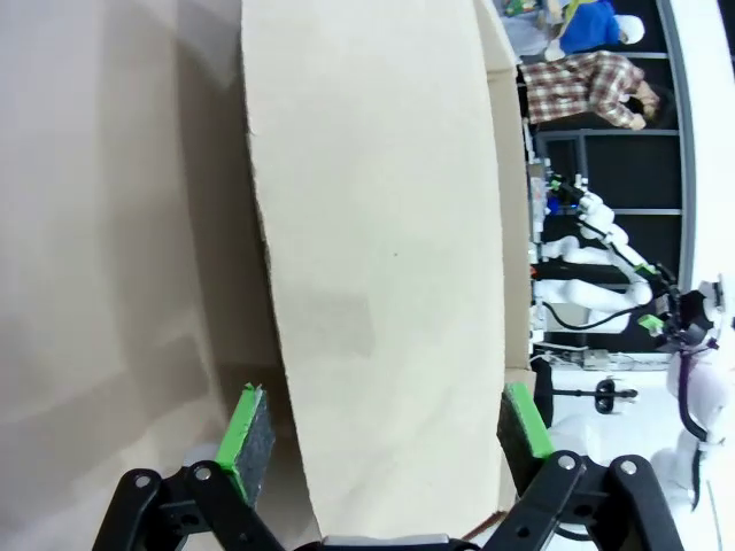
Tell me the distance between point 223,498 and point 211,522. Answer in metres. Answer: Roughly 0.008 metres.
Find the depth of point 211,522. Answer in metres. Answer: Roughly 0.076 metres.
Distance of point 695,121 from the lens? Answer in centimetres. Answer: Roughly 286.7 centimetres.
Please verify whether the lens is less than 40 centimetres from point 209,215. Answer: Yep.
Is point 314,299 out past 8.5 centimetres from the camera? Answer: Yep.
